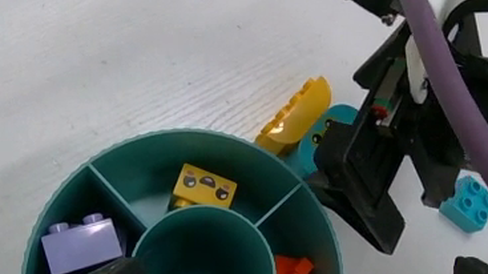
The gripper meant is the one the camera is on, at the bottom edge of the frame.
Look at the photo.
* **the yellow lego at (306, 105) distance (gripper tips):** 222 mm.
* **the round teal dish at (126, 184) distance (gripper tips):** 169 mm.
